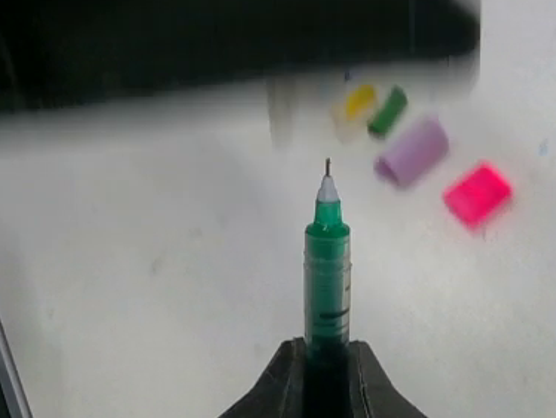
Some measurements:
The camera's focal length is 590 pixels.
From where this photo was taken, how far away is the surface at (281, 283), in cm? ~35cm
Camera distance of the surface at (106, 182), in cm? ~44cm
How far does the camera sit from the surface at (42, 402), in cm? ~37cm
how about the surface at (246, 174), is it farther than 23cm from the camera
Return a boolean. true
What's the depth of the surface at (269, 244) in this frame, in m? ~0.36m
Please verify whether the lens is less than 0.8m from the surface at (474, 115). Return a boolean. true
